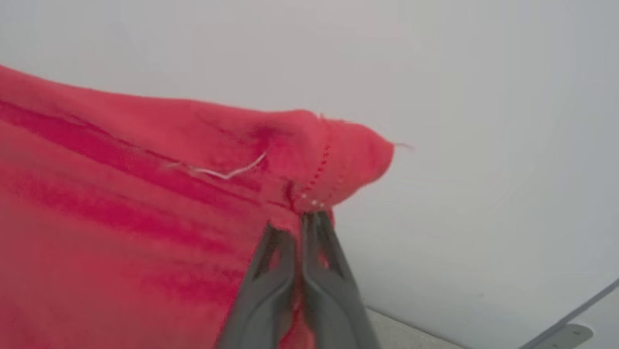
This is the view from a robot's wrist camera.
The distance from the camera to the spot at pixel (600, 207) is 44 cm.
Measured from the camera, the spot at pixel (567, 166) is 41 cm away.
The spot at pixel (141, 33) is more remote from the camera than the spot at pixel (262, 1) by 6 cm.
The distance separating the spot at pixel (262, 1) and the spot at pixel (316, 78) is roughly 9 cm.
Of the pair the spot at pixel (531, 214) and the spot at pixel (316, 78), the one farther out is the spot at pixel (531, 214).
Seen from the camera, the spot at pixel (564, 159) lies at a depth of 41 cm.
